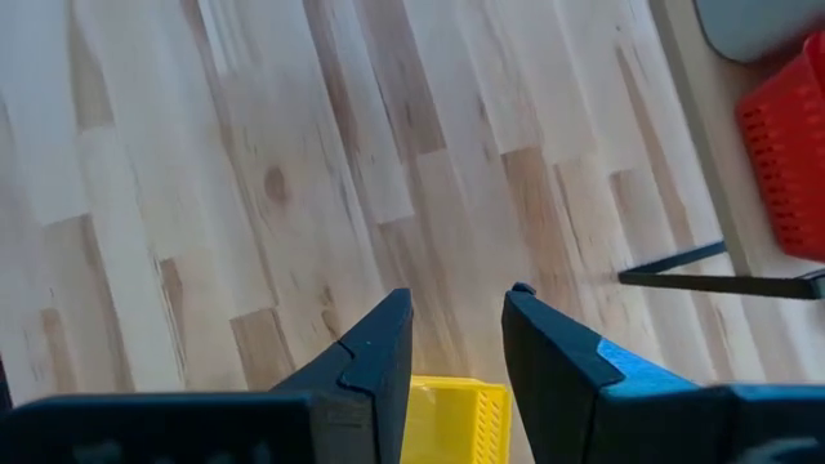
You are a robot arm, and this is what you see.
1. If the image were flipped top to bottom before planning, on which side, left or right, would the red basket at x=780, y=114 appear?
Right
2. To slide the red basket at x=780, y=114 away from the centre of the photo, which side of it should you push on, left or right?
Left
